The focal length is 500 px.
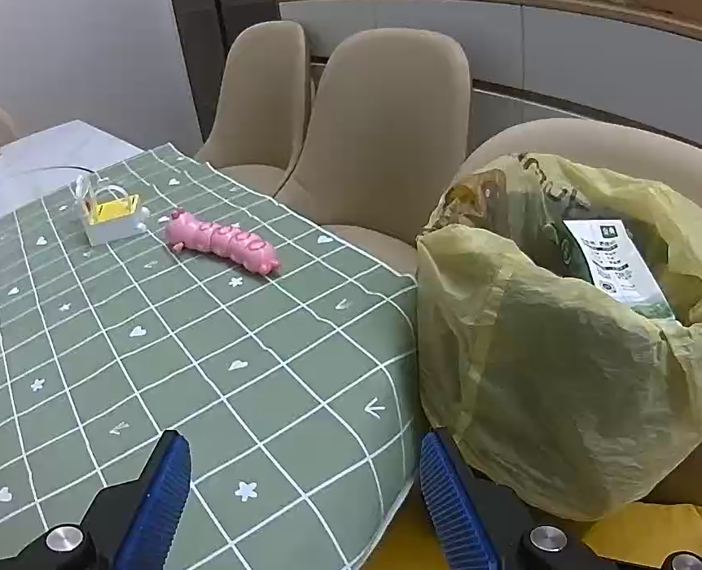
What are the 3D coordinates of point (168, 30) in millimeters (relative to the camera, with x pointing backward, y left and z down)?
(-1952, 787, -1160)

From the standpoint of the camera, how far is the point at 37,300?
0.45 m

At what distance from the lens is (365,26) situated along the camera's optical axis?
1168 mm

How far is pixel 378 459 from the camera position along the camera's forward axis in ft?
0.98

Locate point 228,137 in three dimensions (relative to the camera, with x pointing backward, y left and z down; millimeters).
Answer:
(-1534, 385, -478)

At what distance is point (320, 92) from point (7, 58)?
1456mm

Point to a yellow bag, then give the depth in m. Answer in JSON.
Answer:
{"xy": [573, 371], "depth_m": 0.261}

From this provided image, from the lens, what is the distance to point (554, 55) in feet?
2.75

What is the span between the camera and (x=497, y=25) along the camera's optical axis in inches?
35.33

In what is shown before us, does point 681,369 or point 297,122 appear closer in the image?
point 681,369

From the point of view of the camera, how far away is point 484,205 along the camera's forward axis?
0.36 m

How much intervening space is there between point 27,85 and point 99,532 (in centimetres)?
220.9

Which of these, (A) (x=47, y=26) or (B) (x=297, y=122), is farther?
(A) (x=47, y=26)

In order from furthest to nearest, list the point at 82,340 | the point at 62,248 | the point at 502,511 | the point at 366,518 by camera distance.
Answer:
the point at 62,248 > the point at 82,340 > the point at 366,518 > the point at 502,511

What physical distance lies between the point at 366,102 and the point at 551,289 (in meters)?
0.86

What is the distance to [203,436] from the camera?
30.6 centimetres

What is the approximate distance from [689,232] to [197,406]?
1.235 ft

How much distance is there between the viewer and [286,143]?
1410 millimetres
